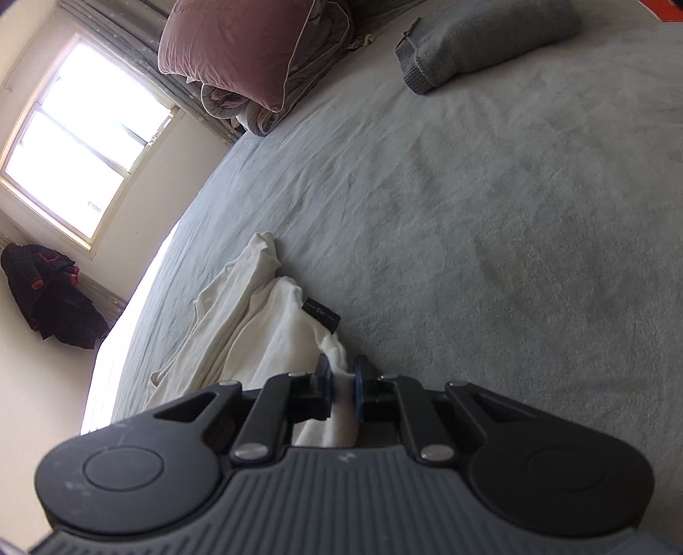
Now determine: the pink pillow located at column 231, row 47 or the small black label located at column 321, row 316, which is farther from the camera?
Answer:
the pink pillow
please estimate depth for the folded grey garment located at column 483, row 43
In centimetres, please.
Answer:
20.5 cm
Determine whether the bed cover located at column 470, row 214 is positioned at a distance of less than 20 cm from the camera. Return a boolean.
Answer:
true
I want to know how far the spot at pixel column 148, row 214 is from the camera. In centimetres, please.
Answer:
215.9 cm
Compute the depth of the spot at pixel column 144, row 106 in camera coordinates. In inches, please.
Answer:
75.0 in
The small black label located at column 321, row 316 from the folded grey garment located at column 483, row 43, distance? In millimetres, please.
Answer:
274 mm
